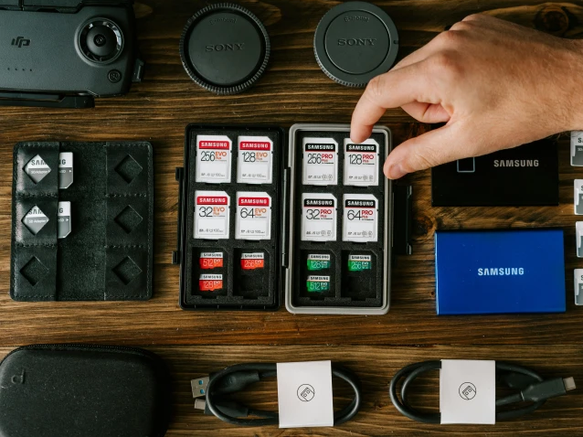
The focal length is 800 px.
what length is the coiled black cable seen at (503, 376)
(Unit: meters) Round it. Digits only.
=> 0.12
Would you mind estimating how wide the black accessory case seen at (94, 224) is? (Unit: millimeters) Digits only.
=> 97
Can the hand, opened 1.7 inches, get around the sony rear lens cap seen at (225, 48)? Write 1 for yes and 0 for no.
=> 0
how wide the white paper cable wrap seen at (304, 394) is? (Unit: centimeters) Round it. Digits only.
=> 4
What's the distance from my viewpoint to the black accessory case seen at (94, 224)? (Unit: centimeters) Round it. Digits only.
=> 54
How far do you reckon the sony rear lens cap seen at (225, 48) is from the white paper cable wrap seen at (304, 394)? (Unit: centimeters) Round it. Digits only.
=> 24
